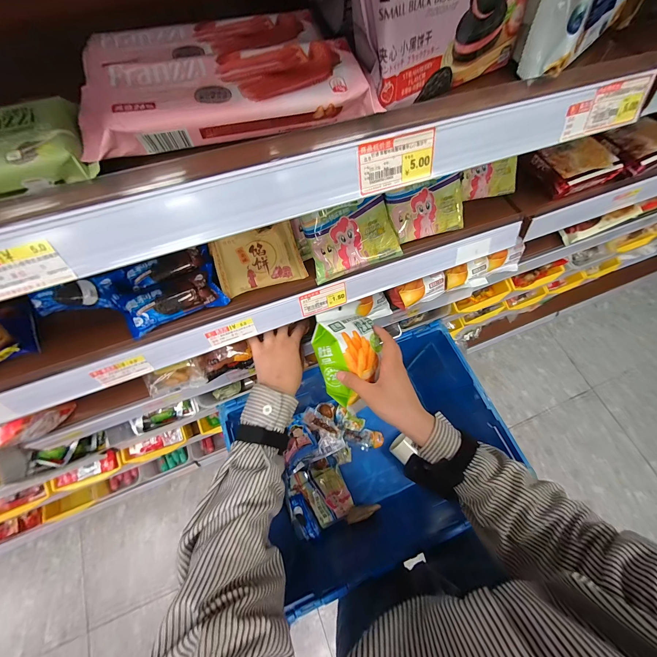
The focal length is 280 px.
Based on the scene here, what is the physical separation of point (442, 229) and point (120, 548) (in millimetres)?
1532

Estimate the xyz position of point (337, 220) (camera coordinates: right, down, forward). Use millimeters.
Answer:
(12, -146, 383)

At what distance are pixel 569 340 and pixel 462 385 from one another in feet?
4.12

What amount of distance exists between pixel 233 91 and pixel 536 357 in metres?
1.75

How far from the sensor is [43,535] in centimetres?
109.6

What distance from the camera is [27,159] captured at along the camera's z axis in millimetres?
169

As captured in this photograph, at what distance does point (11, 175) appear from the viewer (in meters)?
0.17

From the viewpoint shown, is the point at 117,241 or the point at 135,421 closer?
the point at 117,241

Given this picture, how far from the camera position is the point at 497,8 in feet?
0.74

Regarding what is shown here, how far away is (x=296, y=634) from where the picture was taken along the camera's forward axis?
1016mm

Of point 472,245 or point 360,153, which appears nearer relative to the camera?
point 360,153

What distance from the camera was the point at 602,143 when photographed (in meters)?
0.49

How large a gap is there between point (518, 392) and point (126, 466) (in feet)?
5.33

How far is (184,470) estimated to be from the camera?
42.74 inches

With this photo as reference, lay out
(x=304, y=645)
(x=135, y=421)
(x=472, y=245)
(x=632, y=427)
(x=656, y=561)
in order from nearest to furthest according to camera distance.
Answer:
(x=656, y=561)
(x=472, y=245)
(x=135, y=421)
(x=304, y=645)
(x=632, y=427)

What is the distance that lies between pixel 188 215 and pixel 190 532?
1.074 ft

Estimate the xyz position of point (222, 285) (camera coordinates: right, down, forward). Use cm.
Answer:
(-14.2, -5.7, 38.2)

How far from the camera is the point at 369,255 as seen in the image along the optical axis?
0.40 metres

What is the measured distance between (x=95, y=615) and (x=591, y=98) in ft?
5.88

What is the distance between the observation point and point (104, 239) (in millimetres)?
215

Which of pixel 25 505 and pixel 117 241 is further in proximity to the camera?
pixel 25 505

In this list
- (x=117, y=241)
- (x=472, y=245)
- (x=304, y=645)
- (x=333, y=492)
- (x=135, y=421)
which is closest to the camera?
(x=117, y=241)

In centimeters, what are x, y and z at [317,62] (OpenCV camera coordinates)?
(-0.8, -19.6, 20.9)
